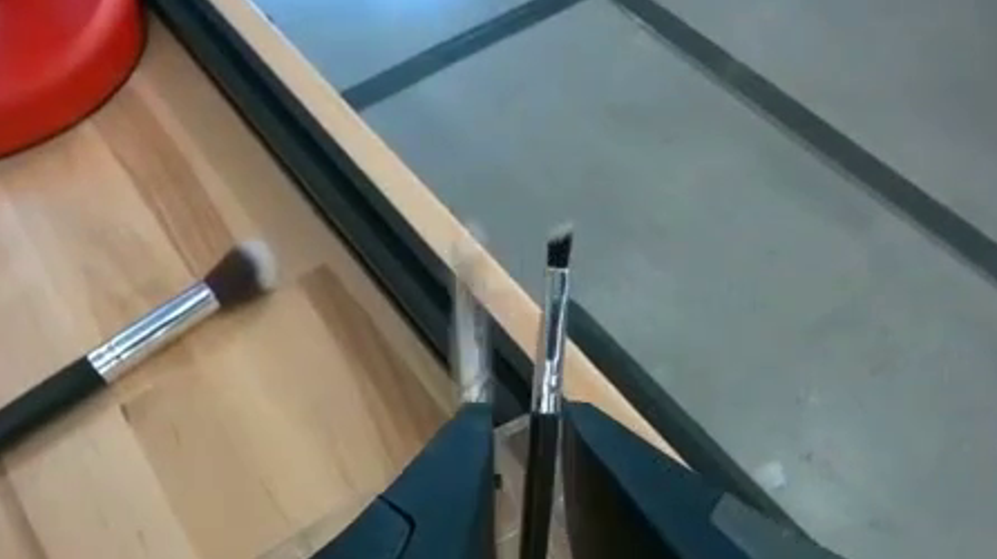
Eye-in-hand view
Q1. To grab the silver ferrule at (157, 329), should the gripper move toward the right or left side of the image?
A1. Left

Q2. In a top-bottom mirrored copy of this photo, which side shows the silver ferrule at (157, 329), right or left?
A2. Left

